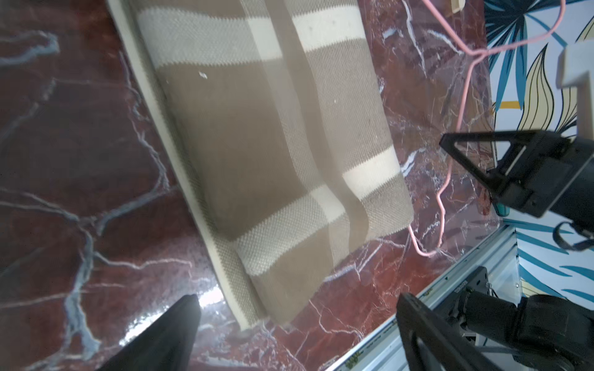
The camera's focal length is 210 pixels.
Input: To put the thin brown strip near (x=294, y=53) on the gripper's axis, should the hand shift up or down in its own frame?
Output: Up.
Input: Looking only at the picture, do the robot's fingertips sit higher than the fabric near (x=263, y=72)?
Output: No.
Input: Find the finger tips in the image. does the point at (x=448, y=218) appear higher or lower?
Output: Higher.
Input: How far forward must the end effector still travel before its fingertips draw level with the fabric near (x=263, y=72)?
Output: ~131 mm.
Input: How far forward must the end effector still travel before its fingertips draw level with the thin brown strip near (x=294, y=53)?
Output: ~158 mm.
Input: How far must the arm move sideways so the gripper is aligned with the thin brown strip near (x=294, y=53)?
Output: Left: 2 mm.
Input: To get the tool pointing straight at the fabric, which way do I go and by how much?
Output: Left: 27 mm, then up: 88 mm.
